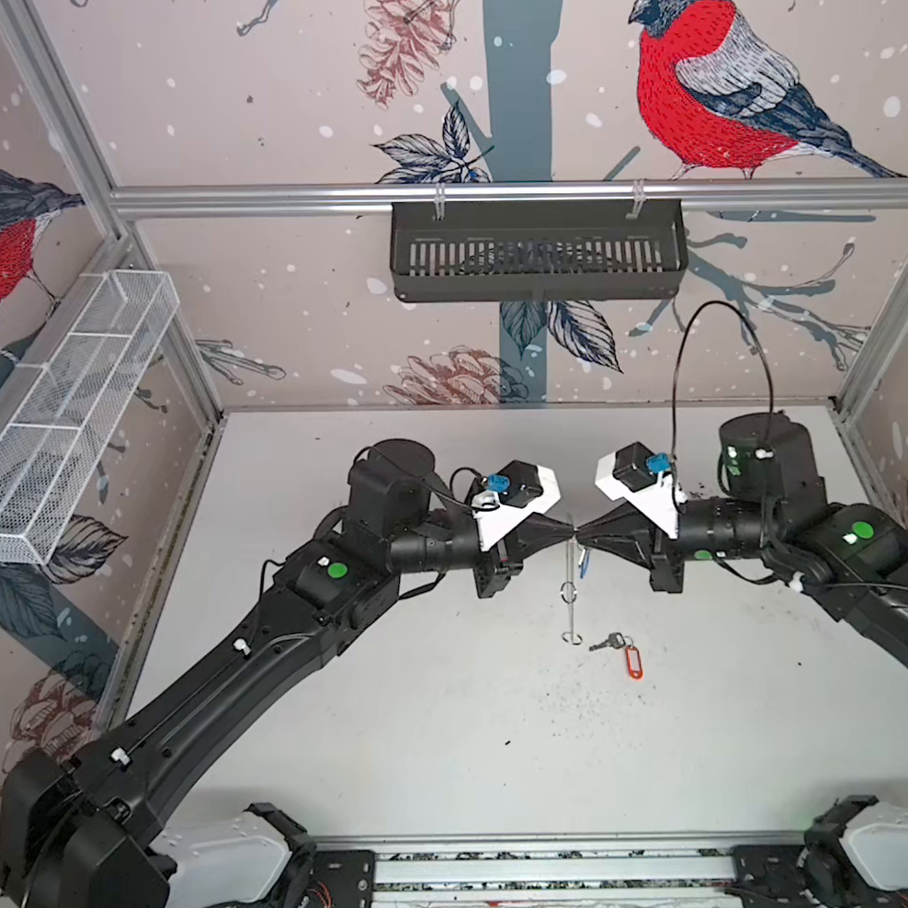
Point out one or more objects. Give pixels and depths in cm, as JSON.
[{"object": "black hanging wire basket", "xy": [479, 255], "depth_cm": 109.9}, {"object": "horizontal aluminium frame bar", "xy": [768, 197], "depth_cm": 97.2}]
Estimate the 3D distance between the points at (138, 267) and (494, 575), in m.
0.806
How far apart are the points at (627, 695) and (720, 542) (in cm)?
38.4
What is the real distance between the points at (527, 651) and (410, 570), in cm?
39.4
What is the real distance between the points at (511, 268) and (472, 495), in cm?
56.6
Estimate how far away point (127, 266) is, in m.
1.015
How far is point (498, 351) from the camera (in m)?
1.223
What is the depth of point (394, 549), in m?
0.592
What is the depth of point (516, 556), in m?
0.605
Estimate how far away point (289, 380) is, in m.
1.256
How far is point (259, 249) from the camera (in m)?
1.061
